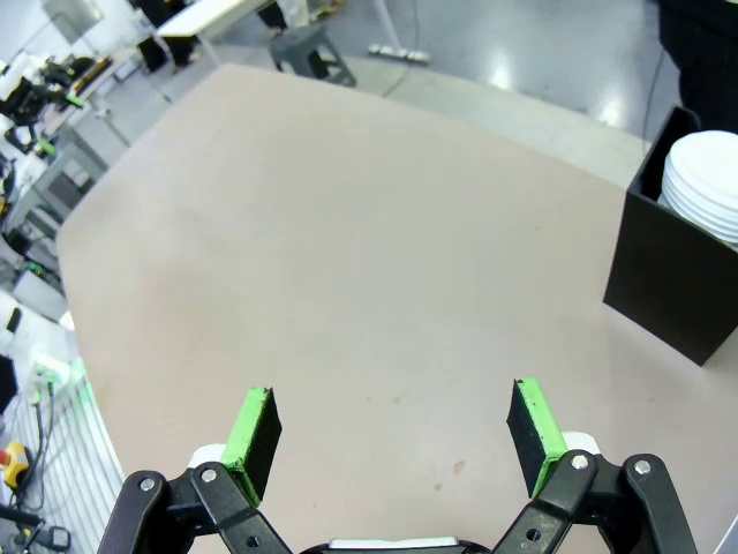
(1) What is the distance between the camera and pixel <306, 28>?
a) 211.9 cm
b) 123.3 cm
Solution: a)
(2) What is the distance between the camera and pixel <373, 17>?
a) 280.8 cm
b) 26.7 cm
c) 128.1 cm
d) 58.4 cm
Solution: a)
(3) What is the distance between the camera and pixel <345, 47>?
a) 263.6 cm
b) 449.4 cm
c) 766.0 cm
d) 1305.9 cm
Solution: a)
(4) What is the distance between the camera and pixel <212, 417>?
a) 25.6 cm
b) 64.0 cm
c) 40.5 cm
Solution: c)
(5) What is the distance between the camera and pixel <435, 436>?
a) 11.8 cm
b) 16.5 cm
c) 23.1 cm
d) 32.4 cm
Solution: d)
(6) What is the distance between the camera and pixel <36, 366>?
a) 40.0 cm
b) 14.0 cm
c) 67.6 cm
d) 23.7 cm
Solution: c)
